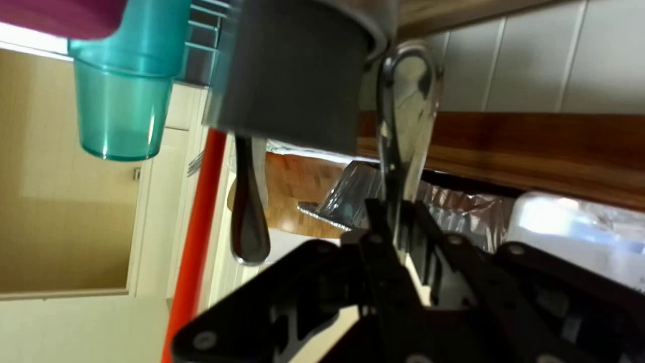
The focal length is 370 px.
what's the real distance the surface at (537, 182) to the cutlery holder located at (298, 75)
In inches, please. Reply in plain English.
The cutlery holder located at (298, 75) lies at a distance from the surface at (537, 182) of about 5.7 inches.
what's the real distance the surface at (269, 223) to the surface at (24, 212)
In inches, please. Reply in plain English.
The surface at (24, 212) lies at a distance from the surface at (269, 223) of about 110.6 inches.
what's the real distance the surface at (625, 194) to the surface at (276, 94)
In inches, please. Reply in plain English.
The surface at (276, 94) lies at a distance from the surface at (625, 194) of about 6.1 inches.
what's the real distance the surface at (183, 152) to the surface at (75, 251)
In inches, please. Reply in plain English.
The surface at (75, 251) lies at a distance from the surface at (183, 152) of about 56.3 inches.
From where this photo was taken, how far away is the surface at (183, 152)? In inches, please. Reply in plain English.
The distance between the lens and the surface at (183, 152) is 80.5 inches.
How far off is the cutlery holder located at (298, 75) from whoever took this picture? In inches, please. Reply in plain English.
Seen from the camera, the cutlery holder located at (298, 75) lies at a depth of 4.9 inches.
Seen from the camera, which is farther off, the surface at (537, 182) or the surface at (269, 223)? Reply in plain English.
Comparing how far the surface at (537, 182) and the surface at (269, 223) are from the camera, the farther is the surface at (269, 223).
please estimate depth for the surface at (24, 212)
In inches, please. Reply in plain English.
The surface at (24, 212) has a depth from the camera of 101.4 inches.
